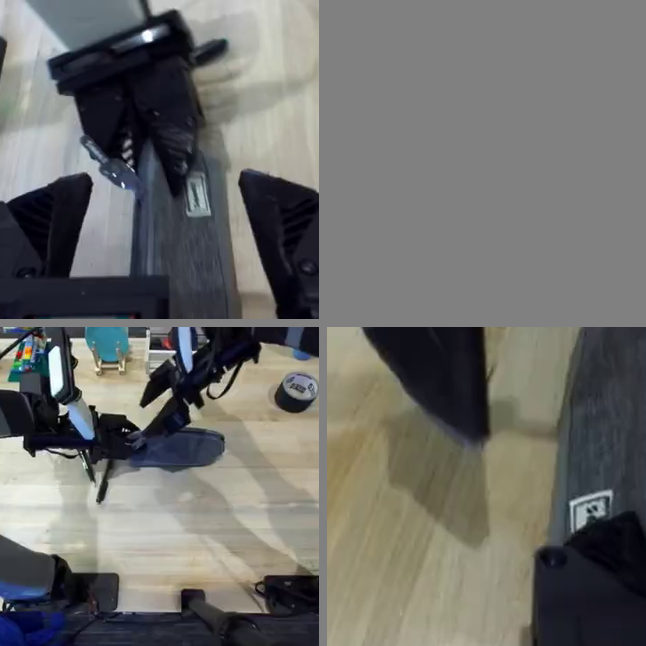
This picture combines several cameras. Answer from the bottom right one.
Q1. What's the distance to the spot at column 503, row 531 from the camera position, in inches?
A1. Close to 10.6 in.

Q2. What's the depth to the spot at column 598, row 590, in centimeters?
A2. Its depth is about 14.5 cm.

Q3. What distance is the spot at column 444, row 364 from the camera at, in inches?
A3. I'd estimate 6.6 in.

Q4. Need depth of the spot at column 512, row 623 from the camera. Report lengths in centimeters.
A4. About 24.4 cm from the camera.

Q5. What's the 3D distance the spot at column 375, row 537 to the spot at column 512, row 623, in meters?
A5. My estimate is 0.082 m.

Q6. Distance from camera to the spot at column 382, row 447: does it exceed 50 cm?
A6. no

